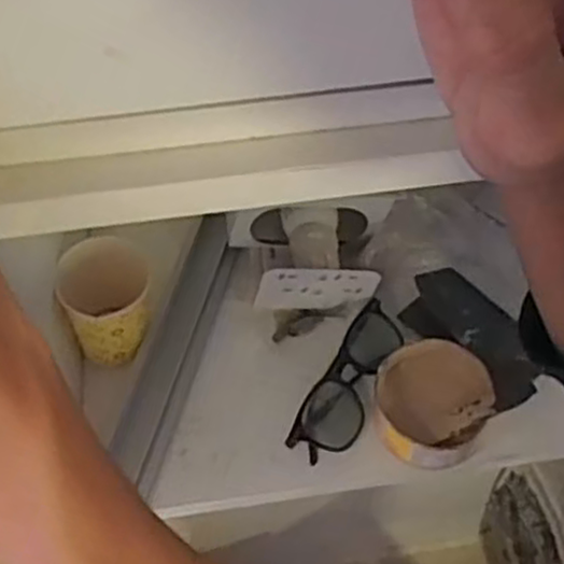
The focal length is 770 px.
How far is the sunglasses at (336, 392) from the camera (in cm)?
59.2
